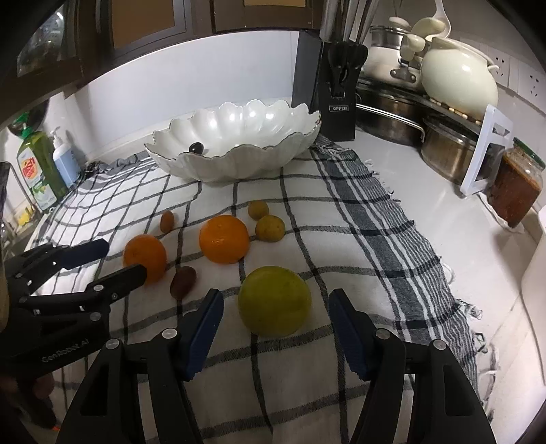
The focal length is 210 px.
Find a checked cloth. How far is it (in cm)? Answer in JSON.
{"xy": [292, 389], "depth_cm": 11.3}
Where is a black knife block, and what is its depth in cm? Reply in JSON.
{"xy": [311, 88], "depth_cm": 31.1}
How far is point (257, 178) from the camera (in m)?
0.281
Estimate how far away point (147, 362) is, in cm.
5.4
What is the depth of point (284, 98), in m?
0.456
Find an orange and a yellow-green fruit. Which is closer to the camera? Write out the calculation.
Orange: at (224, 241), depth ≈ 17.1 cm
Yellow-green fruit: at (273, 301), depth ≈ 11.9 cm
Depths: 11.9 < 17.1
Closer: yellow-green fruit
